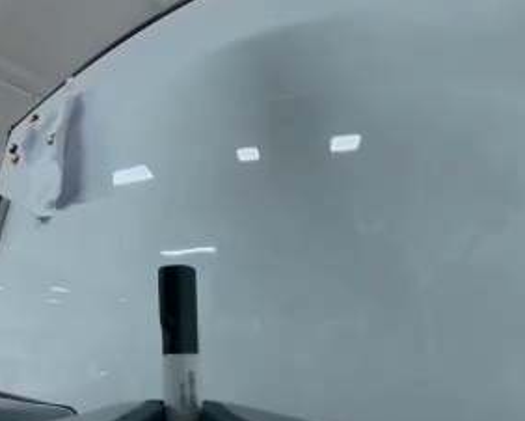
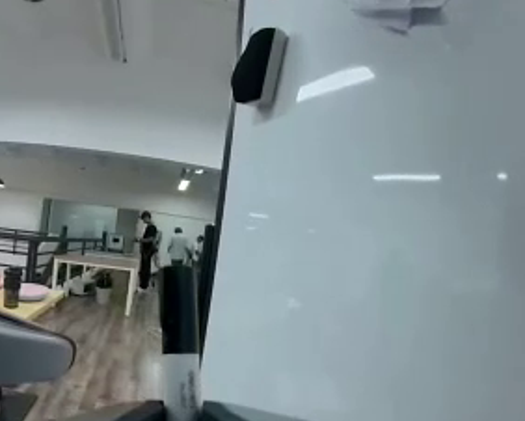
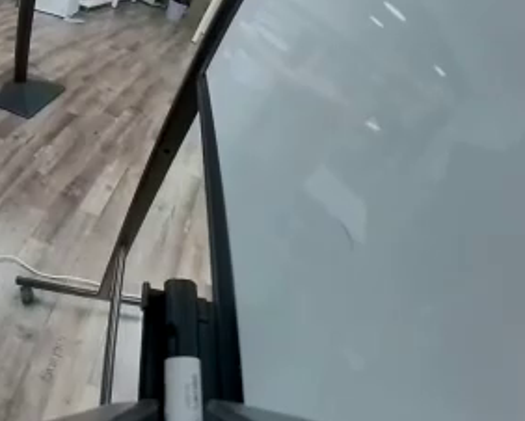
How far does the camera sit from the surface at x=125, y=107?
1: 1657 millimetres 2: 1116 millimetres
1
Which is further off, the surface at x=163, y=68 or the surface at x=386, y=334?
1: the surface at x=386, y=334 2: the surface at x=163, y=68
2
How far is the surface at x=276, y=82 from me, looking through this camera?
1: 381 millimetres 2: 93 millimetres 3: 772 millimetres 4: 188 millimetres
4
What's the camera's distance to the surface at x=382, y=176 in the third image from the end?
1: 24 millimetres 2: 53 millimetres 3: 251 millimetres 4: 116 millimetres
3
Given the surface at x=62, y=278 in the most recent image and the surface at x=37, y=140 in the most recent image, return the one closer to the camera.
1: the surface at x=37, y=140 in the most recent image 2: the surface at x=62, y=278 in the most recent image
2
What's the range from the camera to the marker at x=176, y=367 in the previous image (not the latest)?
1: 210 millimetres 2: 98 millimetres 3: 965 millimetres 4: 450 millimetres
2
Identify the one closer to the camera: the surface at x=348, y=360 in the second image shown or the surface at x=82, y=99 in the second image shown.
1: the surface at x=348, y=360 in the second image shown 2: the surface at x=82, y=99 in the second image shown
1
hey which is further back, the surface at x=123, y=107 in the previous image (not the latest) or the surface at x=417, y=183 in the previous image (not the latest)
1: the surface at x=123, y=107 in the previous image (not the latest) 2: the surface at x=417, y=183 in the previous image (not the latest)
1
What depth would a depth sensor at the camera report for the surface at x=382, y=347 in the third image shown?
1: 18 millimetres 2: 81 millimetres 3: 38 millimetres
2
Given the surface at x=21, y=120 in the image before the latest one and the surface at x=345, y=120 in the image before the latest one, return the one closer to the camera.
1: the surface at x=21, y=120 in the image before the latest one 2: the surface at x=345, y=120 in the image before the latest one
2
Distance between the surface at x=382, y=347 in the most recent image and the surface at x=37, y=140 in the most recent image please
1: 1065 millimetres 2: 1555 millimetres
2
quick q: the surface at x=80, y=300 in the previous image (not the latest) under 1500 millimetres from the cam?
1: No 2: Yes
1
